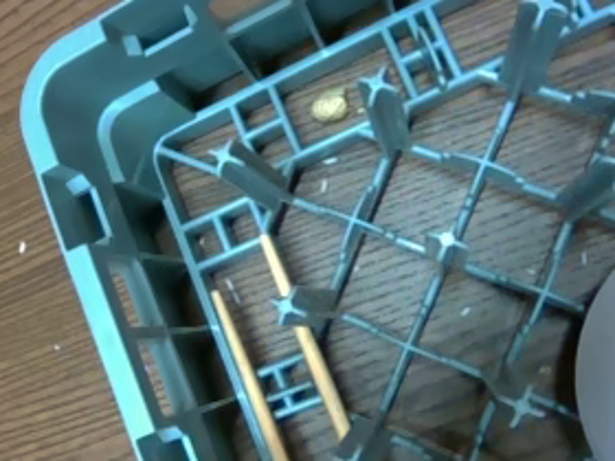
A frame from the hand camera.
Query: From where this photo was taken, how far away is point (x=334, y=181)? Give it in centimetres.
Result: 31.6 centimetres
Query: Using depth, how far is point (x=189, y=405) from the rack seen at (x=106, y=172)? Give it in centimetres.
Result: 9.6 centimetres
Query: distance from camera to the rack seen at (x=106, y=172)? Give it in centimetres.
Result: 27.5 centimetres
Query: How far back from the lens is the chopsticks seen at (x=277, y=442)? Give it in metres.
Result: 0.286 metres
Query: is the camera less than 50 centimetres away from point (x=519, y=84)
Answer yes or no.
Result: yes
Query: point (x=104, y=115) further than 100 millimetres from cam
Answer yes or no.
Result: yes
